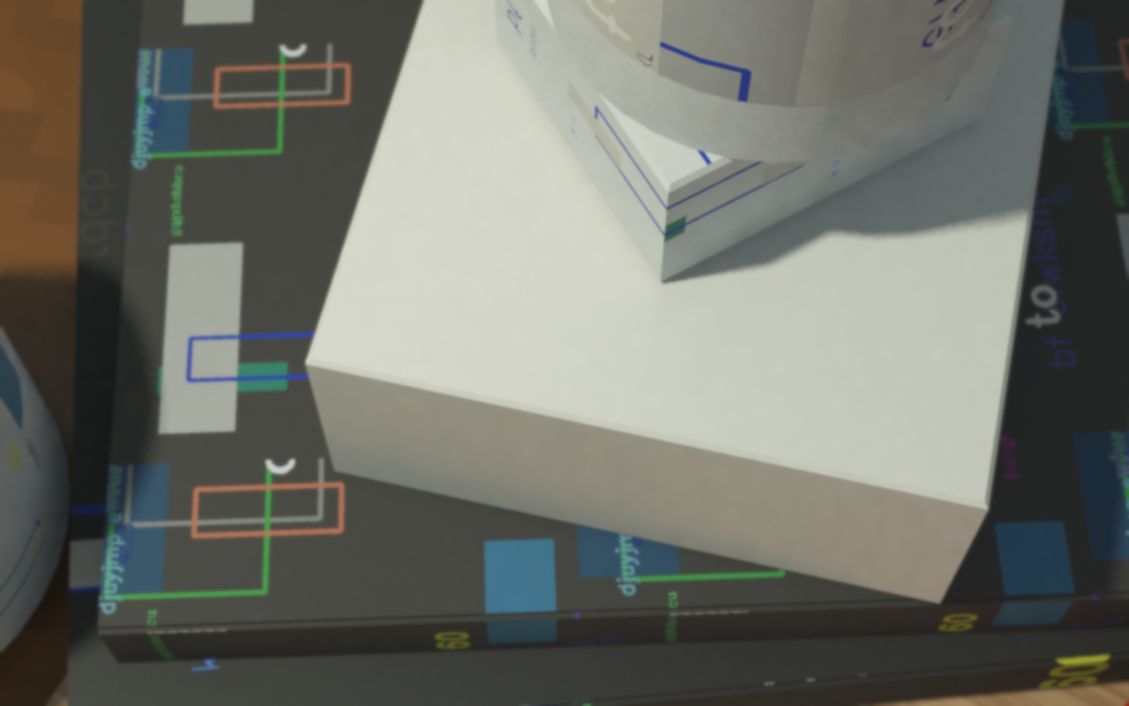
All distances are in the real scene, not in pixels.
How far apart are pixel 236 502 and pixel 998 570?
131mm

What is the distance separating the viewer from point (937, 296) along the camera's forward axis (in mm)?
306

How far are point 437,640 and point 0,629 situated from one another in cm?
8.0

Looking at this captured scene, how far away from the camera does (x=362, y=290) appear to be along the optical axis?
0.31 meters

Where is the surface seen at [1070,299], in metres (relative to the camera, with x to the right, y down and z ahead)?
(0.092, -0.010, 0.356)

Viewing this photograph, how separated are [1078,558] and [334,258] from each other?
0.14m

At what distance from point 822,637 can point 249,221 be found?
0.424ft

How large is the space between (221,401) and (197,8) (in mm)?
86

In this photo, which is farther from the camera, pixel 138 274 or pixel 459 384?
pixel 138 274

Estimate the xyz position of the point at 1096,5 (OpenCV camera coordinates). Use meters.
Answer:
(0.105, -0.068, 0.385)

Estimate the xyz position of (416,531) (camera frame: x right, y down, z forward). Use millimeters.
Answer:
(-25, 31, 336)

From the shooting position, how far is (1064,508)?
1.107ft

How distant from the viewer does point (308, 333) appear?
0.35m

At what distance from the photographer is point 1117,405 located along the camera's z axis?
346mm

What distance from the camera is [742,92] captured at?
10.57 inches

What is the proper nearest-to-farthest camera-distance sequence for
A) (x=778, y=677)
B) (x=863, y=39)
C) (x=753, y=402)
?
(x=863, y=39)
(x=753, y=402)
(x=778, y=677)

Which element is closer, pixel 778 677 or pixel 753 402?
pixel 753 402

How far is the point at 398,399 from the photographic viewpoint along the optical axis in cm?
30.6

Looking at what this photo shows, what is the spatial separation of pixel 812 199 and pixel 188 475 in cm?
11.8

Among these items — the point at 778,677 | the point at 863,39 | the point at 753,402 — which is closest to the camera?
the point at 863,39

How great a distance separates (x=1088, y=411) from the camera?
0.35 meters

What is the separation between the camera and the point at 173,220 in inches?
14.30

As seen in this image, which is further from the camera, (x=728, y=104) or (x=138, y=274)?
(x=138, y=274)
